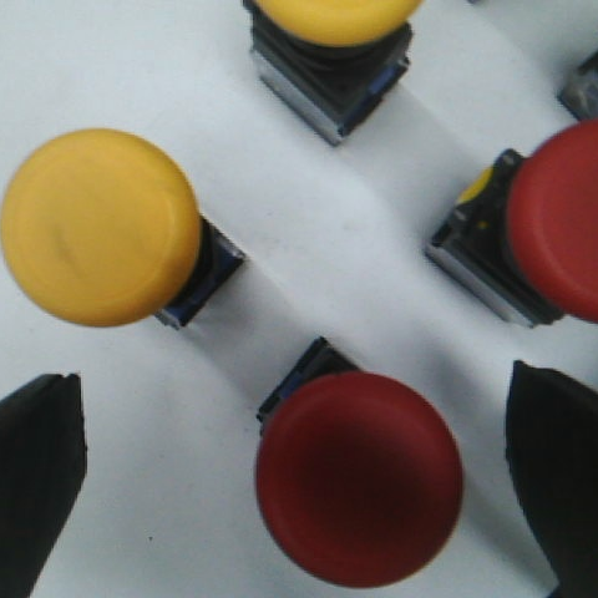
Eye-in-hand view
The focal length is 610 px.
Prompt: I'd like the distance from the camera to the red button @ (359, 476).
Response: 11 cm.

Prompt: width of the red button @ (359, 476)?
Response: 4 cm.

